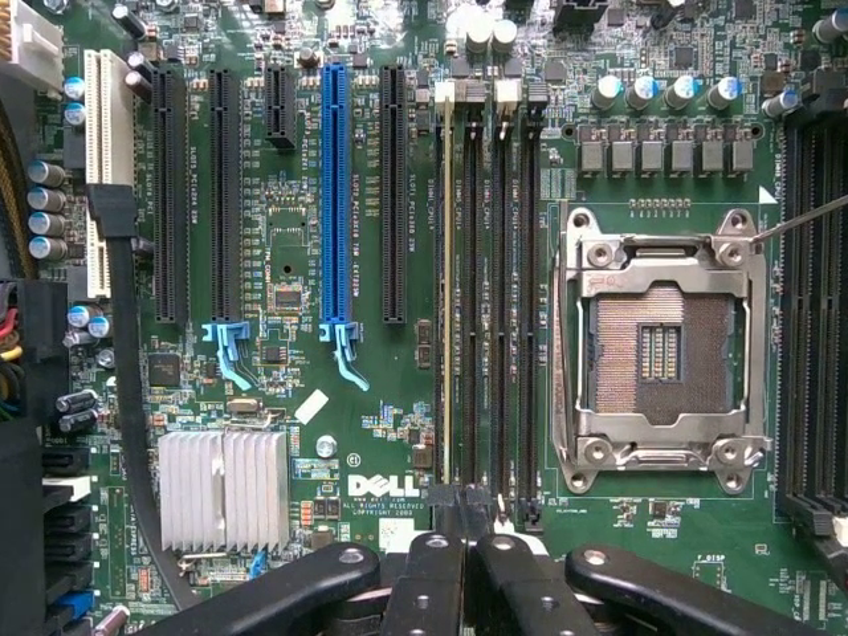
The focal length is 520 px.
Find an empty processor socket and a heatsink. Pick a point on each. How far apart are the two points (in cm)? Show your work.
Empty processor socket: at (661, 350), depth ≈ 18.6 cm
Heatsink: at (221, 489), depth ≈ 18.7 cm
Offset across the image ≈ 16.6 cm
Depth offset = 18.7 − 18.6 = 0.1 cm
Total distance = √(offset across the image² + depth offset²) = √(16.6² + 0.1²) = 16.6 cm
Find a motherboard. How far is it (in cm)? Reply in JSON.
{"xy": [290, 199], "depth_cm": 19.1}
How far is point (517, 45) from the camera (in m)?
0.186
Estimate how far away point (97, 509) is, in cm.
19.7
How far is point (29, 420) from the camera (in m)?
0.171
